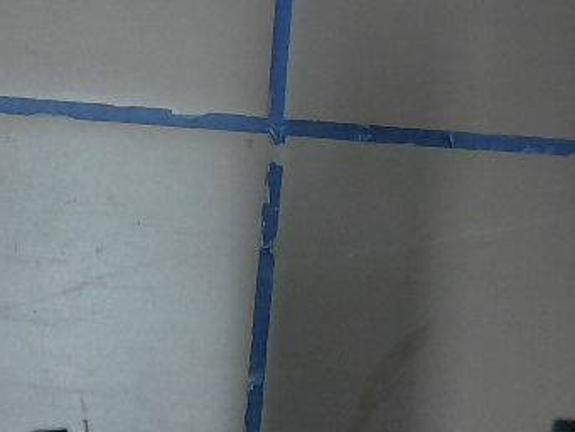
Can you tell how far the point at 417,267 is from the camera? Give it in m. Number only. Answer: 0.484
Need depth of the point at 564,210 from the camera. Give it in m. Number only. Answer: 0.482
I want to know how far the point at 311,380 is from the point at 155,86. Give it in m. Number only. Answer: 0.204
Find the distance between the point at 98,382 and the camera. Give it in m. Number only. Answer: 0.486
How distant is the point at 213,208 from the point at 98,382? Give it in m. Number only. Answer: 0.130
